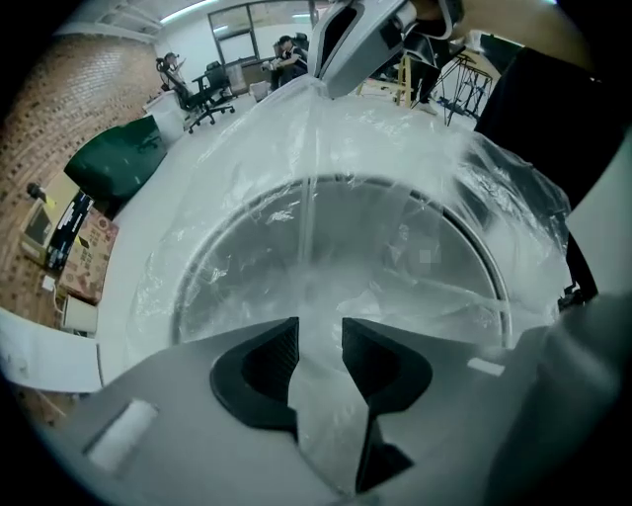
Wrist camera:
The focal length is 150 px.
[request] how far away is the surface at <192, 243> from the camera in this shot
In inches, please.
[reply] ~18.4 inches
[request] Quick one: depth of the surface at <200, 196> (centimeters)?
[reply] ~59.7 centimeters
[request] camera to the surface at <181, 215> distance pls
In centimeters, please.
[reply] ~55.0 centimeters
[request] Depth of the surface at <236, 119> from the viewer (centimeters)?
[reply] ~120.5 centimeters
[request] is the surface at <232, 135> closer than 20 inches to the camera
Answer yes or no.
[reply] no
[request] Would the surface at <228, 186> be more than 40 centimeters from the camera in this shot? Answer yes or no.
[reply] yes
